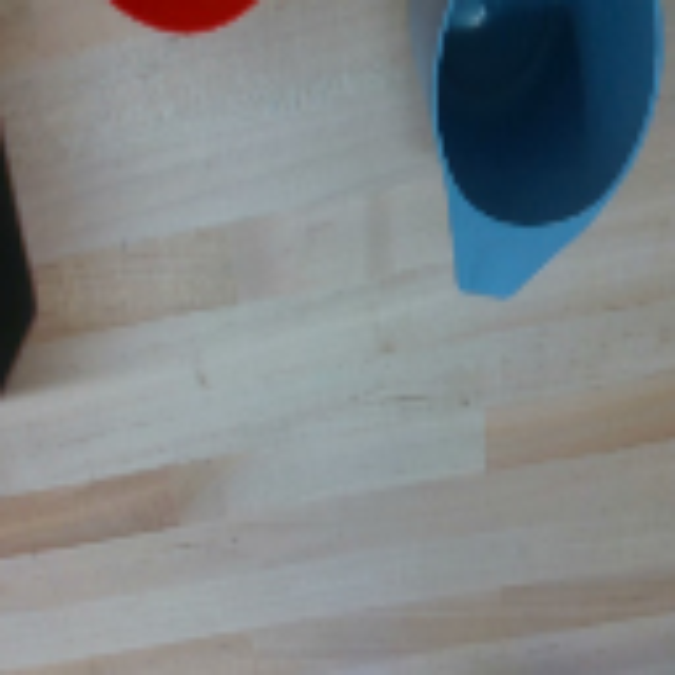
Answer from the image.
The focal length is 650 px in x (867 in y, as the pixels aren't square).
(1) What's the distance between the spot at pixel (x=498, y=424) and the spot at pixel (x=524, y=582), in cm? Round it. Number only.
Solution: 10
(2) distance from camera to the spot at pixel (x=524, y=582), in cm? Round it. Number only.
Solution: 43
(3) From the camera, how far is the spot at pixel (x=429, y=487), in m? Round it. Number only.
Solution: 0.40
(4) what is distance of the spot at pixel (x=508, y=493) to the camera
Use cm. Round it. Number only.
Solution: 40
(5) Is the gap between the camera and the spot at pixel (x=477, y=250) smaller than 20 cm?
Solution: No
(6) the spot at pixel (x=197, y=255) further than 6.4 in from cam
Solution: Yes
